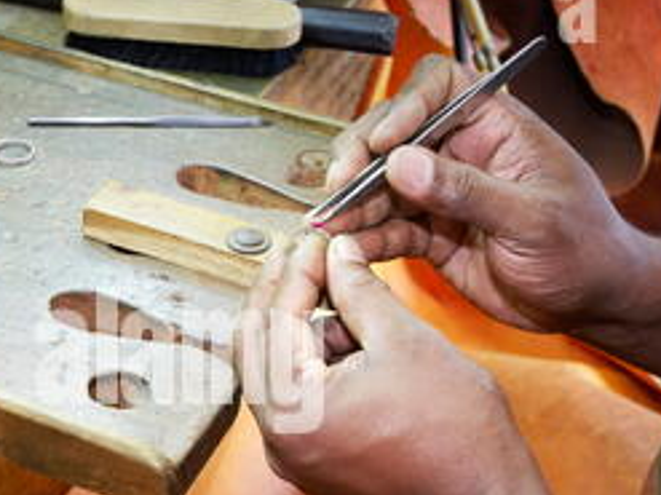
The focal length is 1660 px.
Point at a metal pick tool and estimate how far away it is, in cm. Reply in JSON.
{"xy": [424, 135], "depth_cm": 71.4}
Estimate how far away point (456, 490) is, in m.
0.625
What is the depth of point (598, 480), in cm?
83.0
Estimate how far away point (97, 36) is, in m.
0.847
